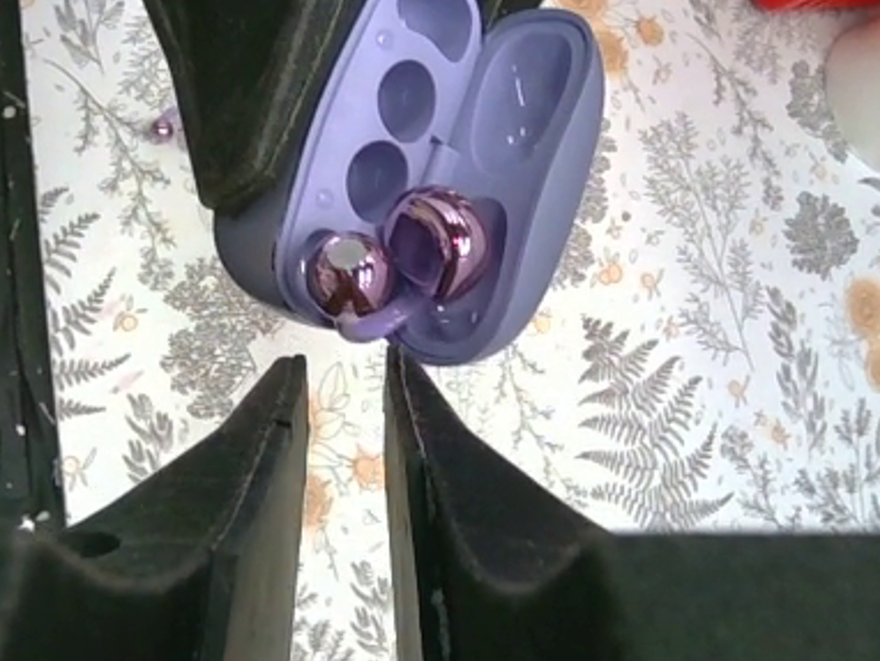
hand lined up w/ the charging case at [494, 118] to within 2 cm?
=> no
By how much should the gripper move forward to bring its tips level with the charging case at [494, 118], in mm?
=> about 35 mm
